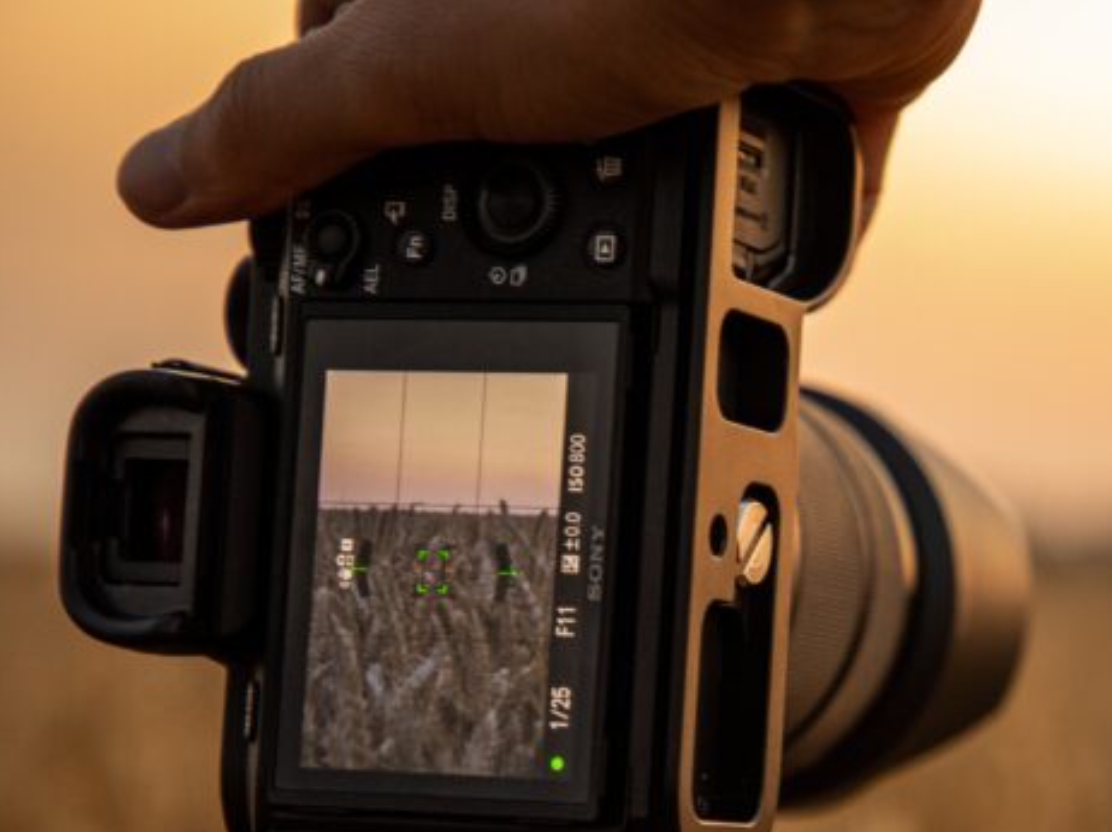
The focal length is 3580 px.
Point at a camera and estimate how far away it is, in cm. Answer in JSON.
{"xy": [545, 535], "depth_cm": 52.6}
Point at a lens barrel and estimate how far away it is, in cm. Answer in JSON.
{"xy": [891, 602], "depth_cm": 64.0}
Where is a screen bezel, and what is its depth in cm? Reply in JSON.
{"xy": [302, 544], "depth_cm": 53.4}
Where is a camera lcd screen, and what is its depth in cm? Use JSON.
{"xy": [453, 561], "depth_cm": 52.9}
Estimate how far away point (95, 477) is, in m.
0.541
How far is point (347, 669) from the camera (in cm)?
53.2
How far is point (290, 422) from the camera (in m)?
0.544
